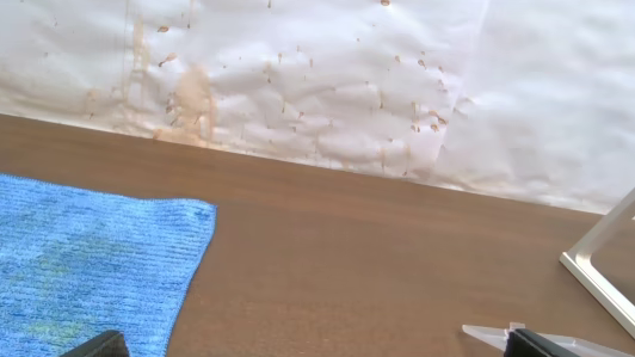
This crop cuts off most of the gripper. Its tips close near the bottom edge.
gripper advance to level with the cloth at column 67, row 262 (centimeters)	19.3
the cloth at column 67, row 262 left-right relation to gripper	left
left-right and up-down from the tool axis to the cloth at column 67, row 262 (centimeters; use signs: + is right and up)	[-22.0, -11.3]
